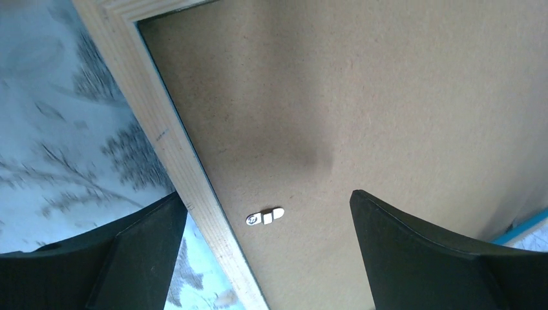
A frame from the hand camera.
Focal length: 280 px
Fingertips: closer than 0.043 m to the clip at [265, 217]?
Yep.

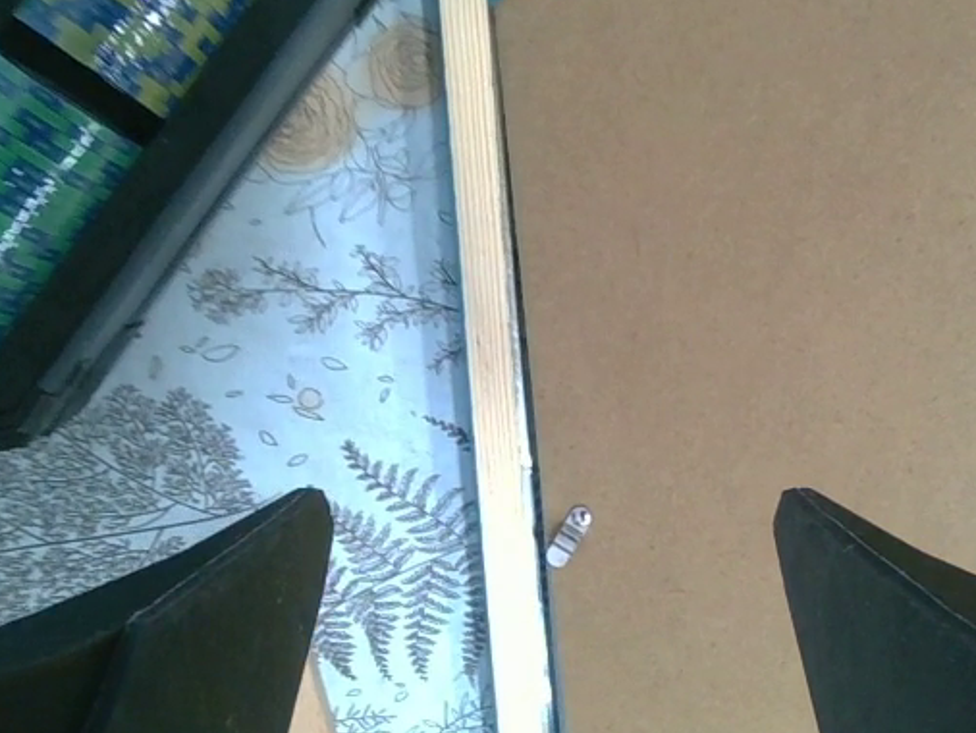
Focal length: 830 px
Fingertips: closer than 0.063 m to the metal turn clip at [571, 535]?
Nope.

